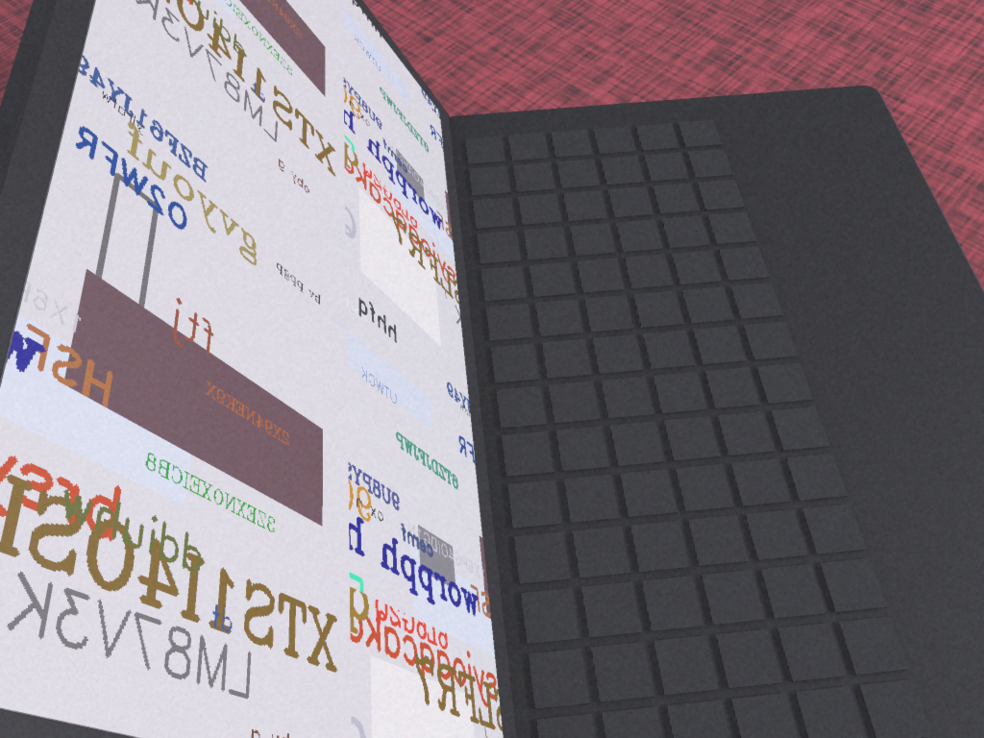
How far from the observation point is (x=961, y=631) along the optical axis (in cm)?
27.8

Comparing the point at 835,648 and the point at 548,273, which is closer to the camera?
the point at 835,648

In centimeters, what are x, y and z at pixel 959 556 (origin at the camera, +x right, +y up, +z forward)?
(14.8, -6.0, 29.1)

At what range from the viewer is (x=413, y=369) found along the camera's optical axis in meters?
0.285

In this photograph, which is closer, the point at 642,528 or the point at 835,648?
the point at 835,648

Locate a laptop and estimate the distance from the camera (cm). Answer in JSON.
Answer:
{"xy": [469, 401], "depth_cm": 31.8}

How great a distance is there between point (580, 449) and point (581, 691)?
0.081 m

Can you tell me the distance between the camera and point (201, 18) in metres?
0.243

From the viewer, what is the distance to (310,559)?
0.202 metres

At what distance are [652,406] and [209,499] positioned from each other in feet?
0.602

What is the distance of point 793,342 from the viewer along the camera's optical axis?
0.340m

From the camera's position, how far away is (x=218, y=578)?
17.4 centimetres

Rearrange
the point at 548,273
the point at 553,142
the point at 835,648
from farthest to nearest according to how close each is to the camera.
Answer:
1. the point at 553,142
2. the point at 548,273
3. the point at 835,648

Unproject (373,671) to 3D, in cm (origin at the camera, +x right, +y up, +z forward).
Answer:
(-2.7, -6.9, 20.9)

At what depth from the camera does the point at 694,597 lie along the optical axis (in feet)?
0.930

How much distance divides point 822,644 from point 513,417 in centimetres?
12.2

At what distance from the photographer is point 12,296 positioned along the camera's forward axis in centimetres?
15.4

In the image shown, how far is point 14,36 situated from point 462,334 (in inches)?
12.33
